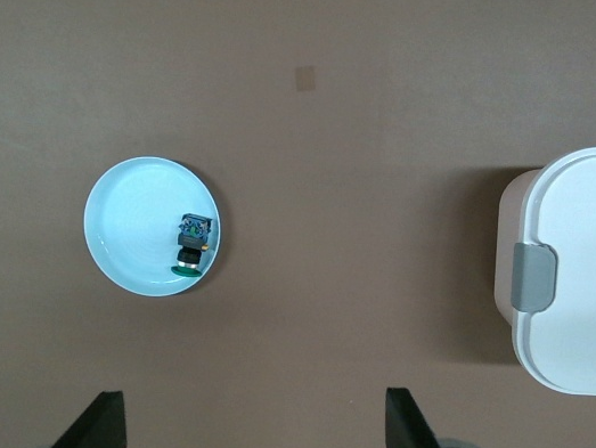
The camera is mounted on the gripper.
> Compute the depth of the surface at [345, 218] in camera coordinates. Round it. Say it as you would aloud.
fifty-seven centimetres
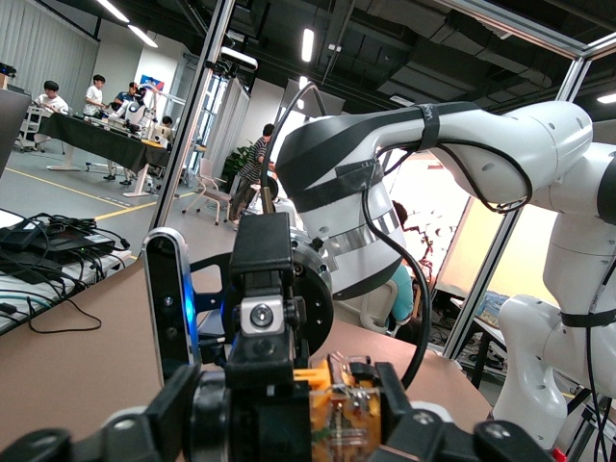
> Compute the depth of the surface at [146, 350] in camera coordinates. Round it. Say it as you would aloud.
eighty-four centimetres
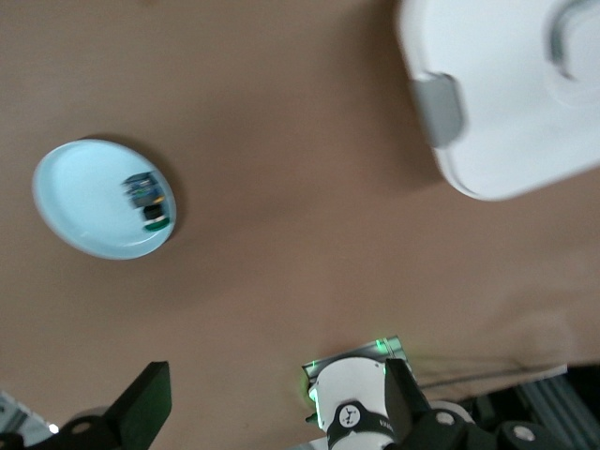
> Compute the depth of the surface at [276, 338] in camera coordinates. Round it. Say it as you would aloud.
sixty-eight centimetres
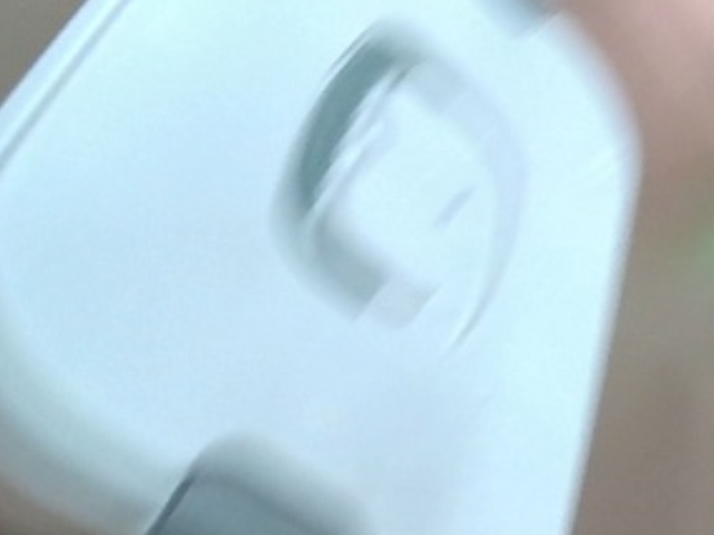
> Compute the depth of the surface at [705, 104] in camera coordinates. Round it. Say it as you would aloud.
one hundred centimetres
